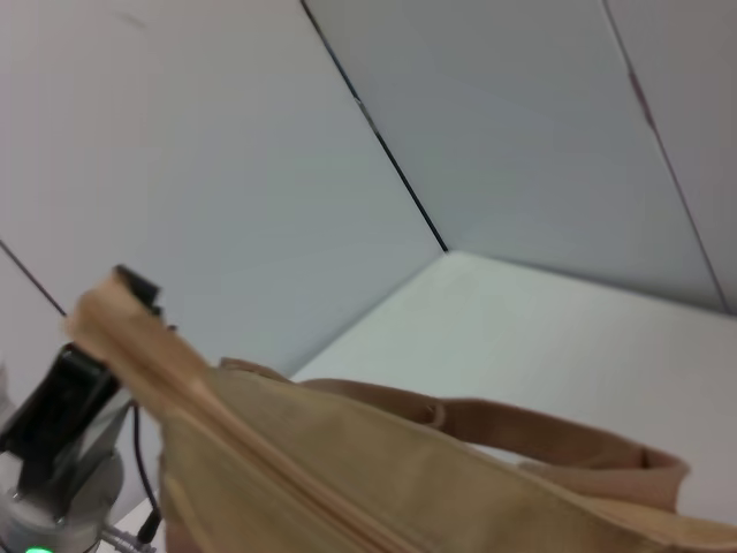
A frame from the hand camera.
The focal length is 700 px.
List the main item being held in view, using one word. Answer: Bag
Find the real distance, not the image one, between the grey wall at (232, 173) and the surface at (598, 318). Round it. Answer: Just about 42cm.
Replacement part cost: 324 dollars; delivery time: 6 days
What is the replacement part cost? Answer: The replacement part costs 324 dollars.
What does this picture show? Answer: A tan fabric bag with a strap is held up by a black gripper in front of plain pale grey panels and a white surface.
